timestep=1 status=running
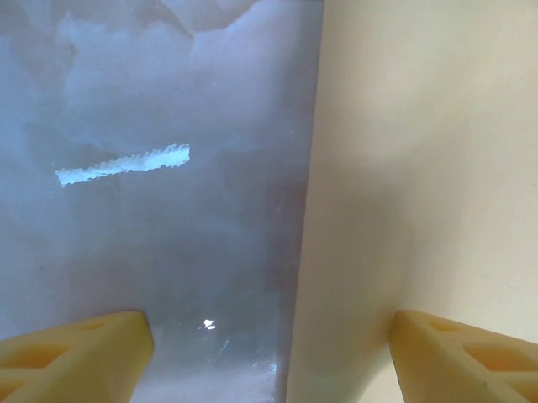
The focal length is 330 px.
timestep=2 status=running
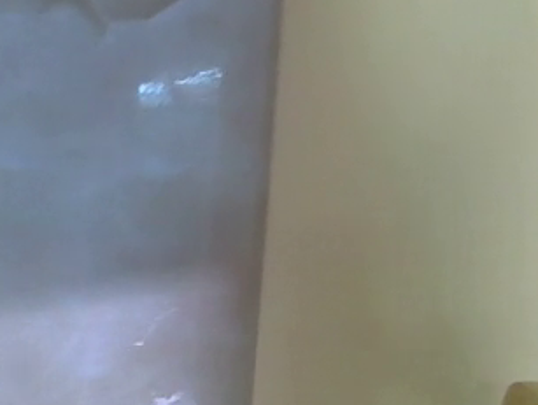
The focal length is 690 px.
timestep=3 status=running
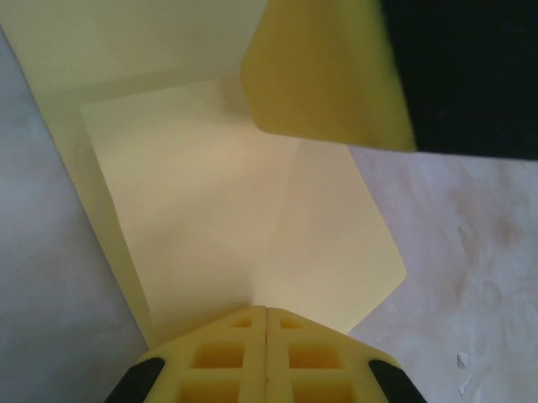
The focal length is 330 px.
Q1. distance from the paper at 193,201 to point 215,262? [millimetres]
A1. approx. 18 mm

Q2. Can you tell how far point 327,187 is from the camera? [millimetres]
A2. approx. 123 mm

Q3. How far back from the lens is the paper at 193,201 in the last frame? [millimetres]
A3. approx. 94 mm

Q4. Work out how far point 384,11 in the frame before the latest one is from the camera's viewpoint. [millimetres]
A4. approx. 131 mm

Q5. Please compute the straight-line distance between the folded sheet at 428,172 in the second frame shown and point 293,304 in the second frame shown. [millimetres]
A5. approx. 37 mm

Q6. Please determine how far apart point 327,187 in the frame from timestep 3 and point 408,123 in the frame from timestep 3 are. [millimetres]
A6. approx. 83 mm

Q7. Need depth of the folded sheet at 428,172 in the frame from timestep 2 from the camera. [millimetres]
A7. approx. 137 mm

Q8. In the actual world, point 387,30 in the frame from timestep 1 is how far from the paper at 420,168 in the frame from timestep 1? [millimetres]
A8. approx. 36 mm

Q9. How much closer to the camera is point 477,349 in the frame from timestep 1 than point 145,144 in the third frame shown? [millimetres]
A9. 20 mm

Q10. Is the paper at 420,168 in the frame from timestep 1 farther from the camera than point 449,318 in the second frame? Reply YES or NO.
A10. NO

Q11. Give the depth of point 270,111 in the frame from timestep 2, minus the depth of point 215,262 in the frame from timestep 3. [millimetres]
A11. 39 mm

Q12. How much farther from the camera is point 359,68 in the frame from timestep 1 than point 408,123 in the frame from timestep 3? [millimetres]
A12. 41 mm

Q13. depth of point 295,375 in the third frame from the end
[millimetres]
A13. approx. 101 mm

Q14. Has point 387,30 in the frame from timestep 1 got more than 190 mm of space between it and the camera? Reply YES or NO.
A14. NO

